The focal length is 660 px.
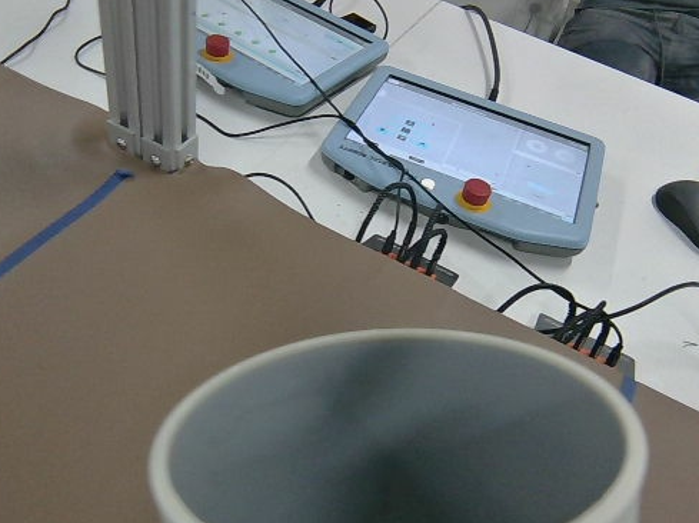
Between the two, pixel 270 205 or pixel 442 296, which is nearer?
pixel 442 296

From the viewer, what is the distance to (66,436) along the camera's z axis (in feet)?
1.20

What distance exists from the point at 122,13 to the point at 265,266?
0.645ft

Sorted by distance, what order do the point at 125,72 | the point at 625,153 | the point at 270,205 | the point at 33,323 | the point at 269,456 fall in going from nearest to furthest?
1. the point at 269,456
2. the point at 33,323
3. the point at 125,72
4. the point at 270,205
5. the point at 625,153

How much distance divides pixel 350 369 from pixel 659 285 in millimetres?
641

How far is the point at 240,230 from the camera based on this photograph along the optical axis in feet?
1.64

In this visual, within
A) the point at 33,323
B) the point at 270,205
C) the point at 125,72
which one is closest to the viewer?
the point at 33,323

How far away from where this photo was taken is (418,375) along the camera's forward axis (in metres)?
0.15

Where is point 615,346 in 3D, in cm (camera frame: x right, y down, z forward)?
(22.7, 7.3, 56.4)

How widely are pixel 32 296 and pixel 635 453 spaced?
1.331ft

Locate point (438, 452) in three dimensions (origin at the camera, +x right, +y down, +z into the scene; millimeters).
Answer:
(21, 45, 154)

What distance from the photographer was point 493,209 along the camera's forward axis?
0.69 m

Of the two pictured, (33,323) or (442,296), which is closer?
(33,323)

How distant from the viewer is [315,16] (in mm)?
913

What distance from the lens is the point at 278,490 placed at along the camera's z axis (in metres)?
0.15

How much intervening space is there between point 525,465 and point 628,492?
41mm

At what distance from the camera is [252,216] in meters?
0.51

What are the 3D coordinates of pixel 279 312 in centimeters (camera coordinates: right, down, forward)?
(-4.8, 3.5, 45.4)

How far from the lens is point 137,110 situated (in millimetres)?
499

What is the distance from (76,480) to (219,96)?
0.54 meters

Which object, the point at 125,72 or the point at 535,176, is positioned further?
the point at 535,176

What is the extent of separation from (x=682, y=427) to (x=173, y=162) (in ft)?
1.37

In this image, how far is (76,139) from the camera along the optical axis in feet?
1.76
